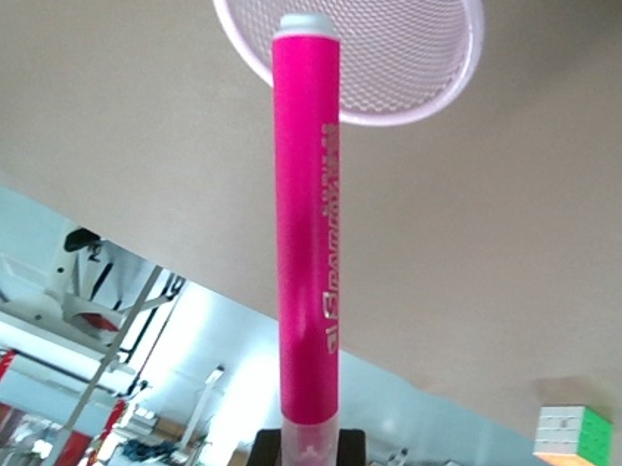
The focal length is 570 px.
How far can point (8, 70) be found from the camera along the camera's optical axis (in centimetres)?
45.9

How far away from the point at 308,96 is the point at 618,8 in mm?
189

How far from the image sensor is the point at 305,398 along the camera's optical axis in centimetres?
13.2

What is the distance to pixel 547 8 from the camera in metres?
0.247

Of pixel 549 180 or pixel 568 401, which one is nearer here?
pixel 549 180

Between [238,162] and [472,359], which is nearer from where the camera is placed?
[238,162]

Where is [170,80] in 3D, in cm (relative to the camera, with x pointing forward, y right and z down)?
(39.4, -9.5, -10.3)

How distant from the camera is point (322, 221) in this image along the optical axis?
12.4cm

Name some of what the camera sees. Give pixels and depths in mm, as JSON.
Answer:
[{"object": "pink marker", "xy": [310, 218], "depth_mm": 123}, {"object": "pink cup", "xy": [355, 5], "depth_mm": 231}]

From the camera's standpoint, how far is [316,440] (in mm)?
135

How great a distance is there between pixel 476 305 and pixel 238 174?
248 mm

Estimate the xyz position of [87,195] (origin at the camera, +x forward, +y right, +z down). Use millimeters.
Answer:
(622, -237, -40)

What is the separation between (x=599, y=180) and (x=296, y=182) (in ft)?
0.880

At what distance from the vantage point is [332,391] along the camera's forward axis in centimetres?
13.5

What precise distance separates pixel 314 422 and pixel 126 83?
34.7 cm

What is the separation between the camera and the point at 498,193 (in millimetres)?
371

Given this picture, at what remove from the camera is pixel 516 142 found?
324mm

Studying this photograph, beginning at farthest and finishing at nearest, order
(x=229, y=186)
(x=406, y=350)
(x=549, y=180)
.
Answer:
(x=406, y=350)
(x=229, y=186)
(x=549, y=180)
